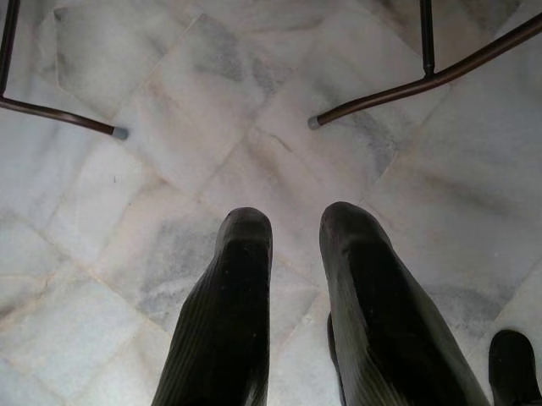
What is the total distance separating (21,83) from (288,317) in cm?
83.7

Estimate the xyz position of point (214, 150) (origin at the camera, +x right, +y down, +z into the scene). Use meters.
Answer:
(-0.124, -0.113, 0.739)

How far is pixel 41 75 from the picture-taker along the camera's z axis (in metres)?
0.836

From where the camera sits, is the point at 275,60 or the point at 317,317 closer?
the point at 317,317

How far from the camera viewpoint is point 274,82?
753 mm

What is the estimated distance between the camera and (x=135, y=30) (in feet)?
2.717

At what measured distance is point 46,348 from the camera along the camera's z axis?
70.8 cm

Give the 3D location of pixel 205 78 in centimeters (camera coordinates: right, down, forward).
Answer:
(-15.1, -28.1, 77.5)

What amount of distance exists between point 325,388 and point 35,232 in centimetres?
68.6

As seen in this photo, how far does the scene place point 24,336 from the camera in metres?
0.717

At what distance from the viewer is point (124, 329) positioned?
0.695 metres

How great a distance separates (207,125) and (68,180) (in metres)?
0.334

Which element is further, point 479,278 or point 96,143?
point 96,143

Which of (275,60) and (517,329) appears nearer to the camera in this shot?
(517,329)

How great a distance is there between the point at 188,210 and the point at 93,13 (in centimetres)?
57.1

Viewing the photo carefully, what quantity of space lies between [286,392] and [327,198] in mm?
376

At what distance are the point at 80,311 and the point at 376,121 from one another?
0.725 metres

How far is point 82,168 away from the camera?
76.8 centimetres

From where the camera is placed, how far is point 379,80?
0.727m

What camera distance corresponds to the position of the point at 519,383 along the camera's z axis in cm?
59.0

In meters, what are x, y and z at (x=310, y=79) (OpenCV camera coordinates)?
(0.081, -0.266, 0.745)
